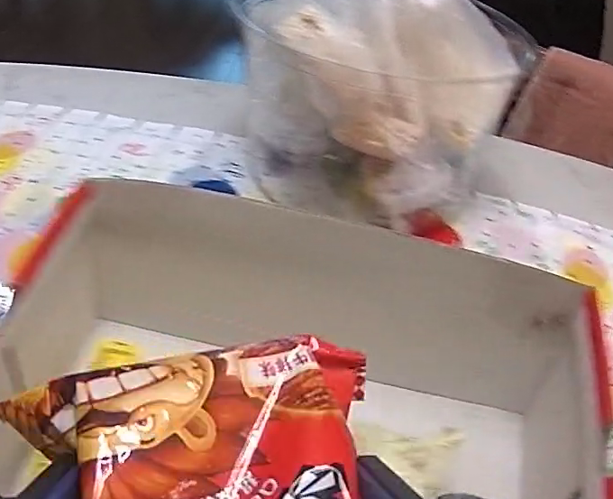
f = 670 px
Q: Depth reading at the red printed crisp bag seen at (214, 492)?
A: Roughly 4.9 in
Q: Under 16 in from the camera, the point at (323, 181)?
A: No
Q: Please determine how far apart the red printed crisp bag seen at (214, 492) and the point at (273, 267) are.
A: Roughly 9.6 in
Q: What's the depth of the point at (271, 415) in this frame?
A: Roughly 5.5 in
Q: which one is more distant the point at (608, 198) or the point at (485, 358)
A: The point at (608, 198)
Q: Is the camera more than 10 in away from the point at (30, 104)?
A: Yes
Q: Compute the depth of the point at (449, 457) in camera coordinates.
A: Roughly 14.4 in
Q: What is the distance between the camera and the point at (273, 267)?
A: Roughly 14.4 in
